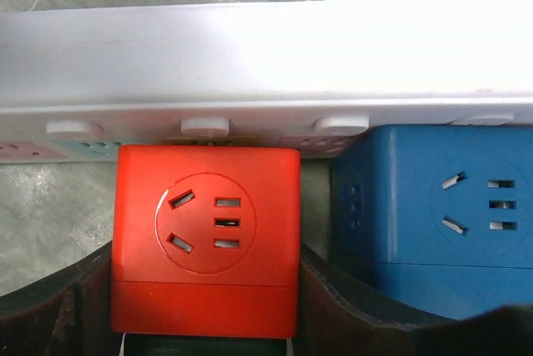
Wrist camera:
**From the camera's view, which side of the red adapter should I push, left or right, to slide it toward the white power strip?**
right

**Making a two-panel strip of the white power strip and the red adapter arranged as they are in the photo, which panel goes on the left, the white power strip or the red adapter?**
the white power strip

